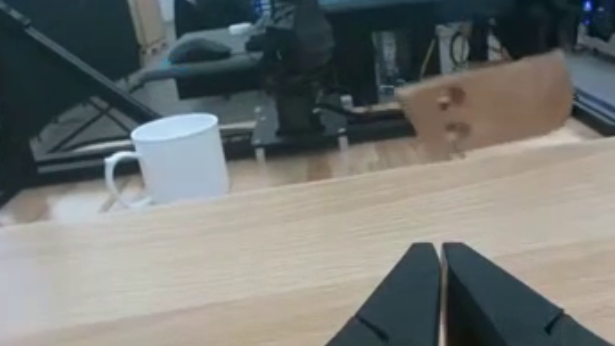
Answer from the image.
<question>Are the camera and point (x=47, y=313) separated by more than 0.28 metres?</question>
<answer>no</answer>
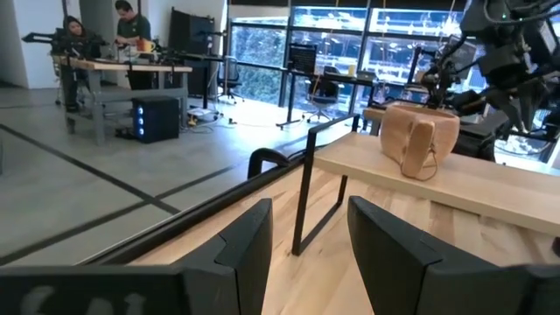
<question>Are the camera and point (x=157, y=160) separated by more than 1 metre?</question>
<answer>yes</answer>
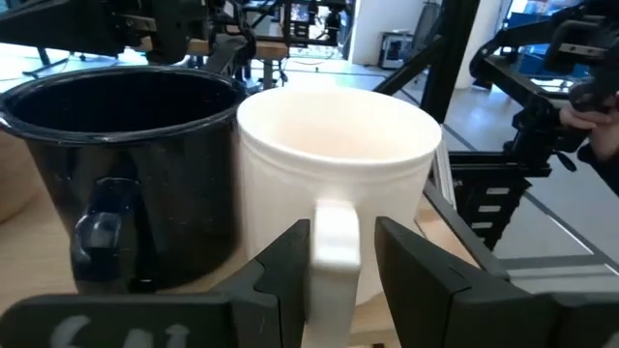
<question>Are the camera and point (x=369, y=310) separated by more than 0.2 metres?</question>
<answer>no</answer>
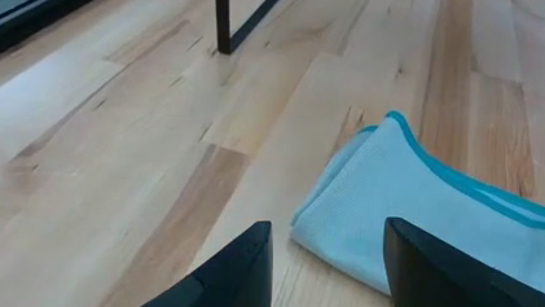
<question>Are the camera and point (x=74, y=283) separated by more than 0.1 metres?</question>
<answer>yes</answer>
